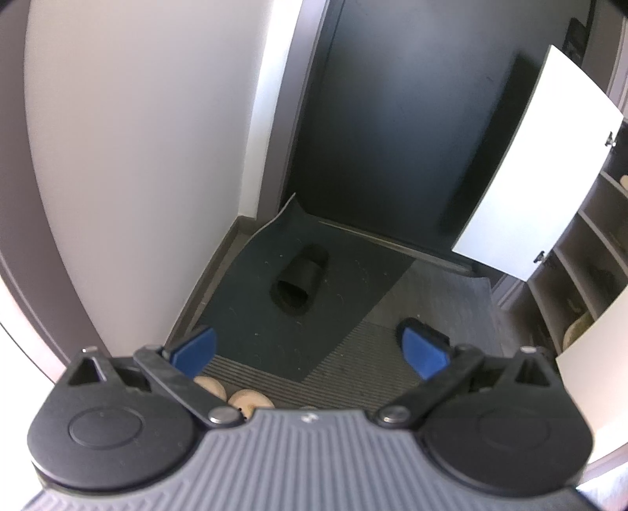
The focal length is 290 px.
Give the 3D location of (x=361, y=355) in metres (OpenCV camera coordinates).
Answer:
(0.122, 0.239, 0.728)

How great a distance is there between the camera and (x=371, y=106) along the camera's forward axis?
2.800 ft

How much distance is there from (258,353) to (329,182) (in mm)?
663

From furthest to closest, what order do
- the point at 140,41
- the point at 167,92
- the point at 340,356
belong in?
1. the point at 340,356
2. the point at 167,92
3. the point at 140,41

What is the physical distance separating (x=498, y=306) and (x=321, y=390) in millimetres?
823

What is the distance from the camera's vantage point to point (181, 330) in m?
0.621

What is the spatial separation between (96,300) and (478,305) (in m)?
1.137

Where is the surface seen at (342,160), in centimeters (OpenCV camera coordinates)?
(9.9, -36.2, 98.7)

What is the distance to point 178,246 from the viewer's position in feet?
1.775

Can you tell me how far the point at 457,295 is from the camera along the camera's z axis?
0.993 metres

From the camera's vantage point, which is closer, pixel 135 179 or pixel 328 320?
pixel 135 179

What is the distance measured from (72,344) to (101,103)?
0.263 meters

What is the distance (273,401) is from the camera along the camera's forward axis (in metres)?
0.588

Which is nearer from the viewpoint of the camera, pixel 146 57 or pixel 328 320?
pixel 146 57

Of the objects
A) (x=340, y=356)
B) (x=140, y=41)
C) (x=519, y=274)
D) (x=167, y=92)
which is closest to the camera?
(x=140, y=41)

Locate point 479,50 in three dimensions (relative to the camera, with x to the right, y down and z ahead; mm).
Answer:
(537, -688, 648)

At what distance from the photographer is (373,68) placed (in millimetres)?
773

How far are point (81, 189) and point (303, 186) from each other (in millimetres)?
902

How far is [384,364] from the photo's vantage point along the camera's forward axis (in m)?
0.724

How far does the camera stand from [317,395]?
624mm

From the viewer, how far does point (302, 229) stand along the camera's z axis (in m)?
1.044

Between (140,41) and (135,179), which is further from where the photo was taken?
(135,179)

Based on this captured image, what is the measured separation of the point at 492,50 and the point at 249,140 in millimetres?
865
